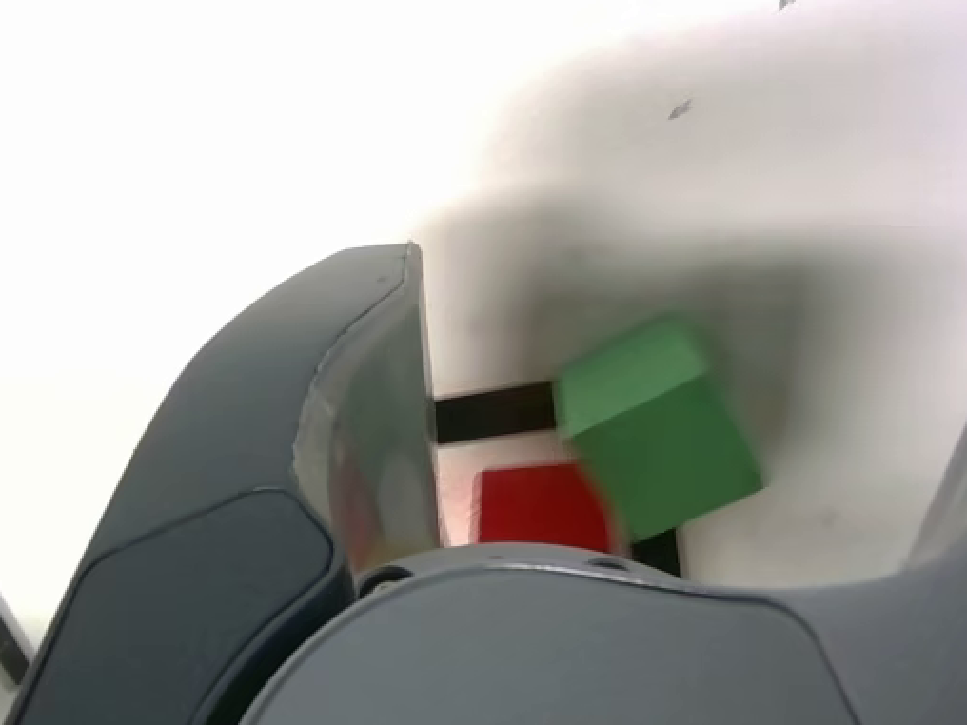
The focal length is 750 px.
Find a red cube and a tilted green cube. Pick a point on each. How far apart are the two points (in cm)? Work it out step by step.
Red cube: pixel (535, 505), depth ~ 23.1 cm
Tilted green cube: pixel (659, 429), depth ~ 18.9 cm
Offset in the image plane ~ 3.9 cm
Depth offset = 23.1 - 18.9 = 4.2 cm
Straight-line distance = sqrt(offset in the image plane**2 + depth offset**2) = sqrt(3.9**2 + 4.2**2) = 5.7 cm
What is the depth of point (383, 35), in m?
0.195
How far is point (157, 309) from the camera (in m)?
0.236
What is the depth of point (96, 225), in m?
0.226
